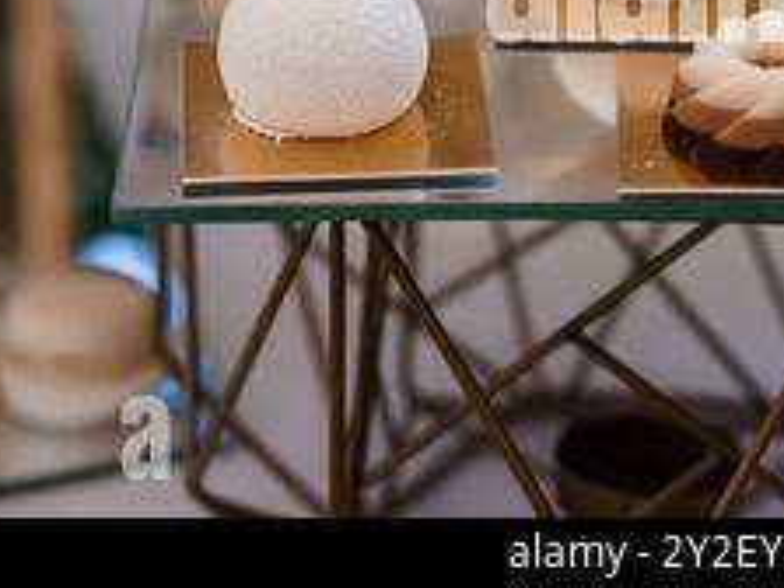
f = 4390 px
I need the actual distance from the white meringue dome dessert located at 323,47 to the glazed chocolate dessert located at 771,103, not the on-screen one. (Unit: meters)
About 0.13 m, straight-line.

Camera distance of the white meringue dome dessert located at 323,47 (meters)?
Around 1.21 m.

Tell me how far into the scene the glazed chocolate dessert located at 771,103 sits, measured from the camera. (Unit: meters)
The camera is 1.20 m from the glazed chocolate dessert located at 771,103.

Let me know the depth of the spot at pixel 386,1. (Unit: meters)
Maybe 1.23 m.

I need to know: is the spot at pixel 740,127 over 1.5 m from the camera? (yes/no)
No.

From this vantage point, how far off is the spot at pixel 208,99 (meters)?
Estimated at 1.24 m.

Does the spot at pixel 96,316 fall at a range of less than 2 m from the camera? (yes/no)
Yes.

